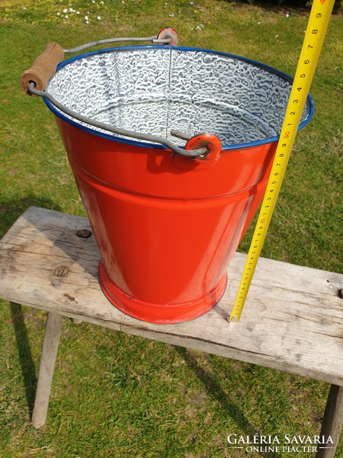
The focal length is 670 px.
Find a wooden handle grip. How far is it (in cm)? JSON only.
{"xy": [43, 68], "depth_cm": 75.4}
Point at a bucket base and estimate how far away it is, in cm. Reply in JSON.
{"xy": [159, 308], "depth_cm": 92.1}
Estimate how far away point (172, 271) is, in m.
0.846
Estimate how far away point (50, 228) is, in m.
1.085
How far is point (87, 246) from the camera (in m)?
1.057
